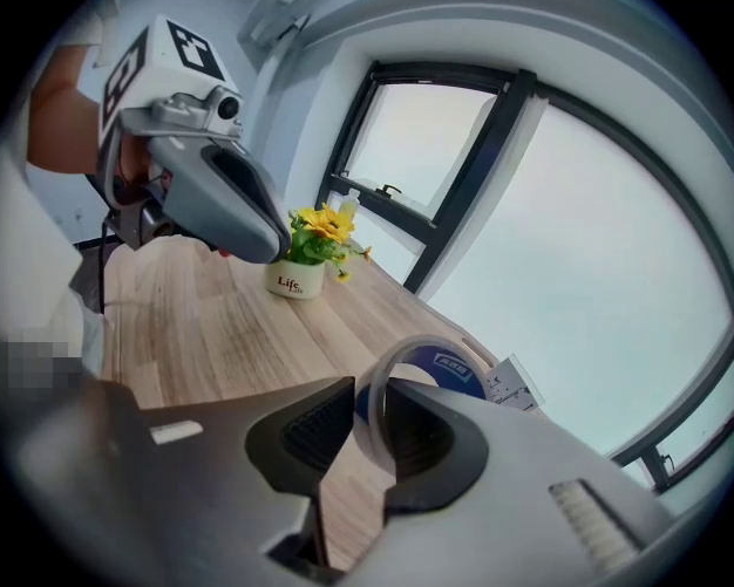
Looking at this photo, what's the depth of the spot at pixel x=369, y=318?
39.0 centimeters
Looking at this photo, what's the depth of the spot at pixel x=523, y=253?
56.6 centimeters
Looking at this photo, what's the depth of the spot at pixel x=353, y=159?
105.7 centimeters
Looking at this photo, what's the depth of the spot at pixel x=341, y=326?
34.0 centimeters
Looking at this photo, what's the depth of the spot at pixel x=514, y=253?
59.3 centimeters
